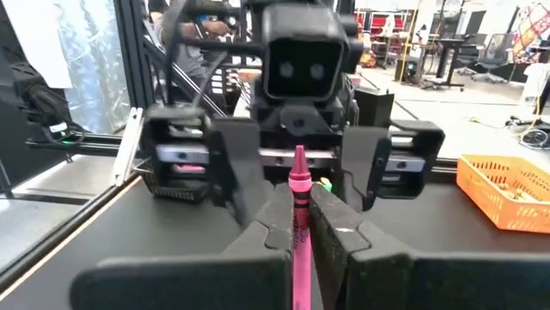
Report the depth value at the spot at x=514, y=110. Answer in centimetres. The camera is 362.2 centimetres from the spot at x=514, y=110.
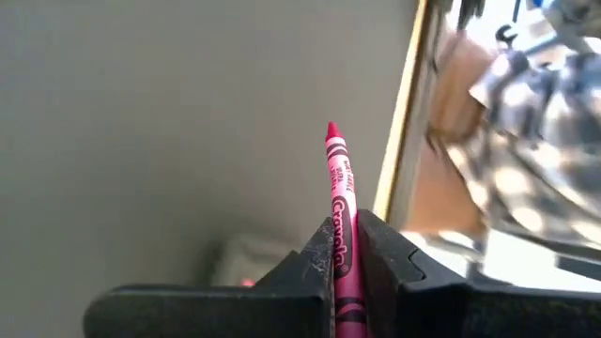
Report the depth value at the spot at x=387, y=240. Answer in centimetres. The camera is 8.8 centimetres from the spot at x=387, y=240.
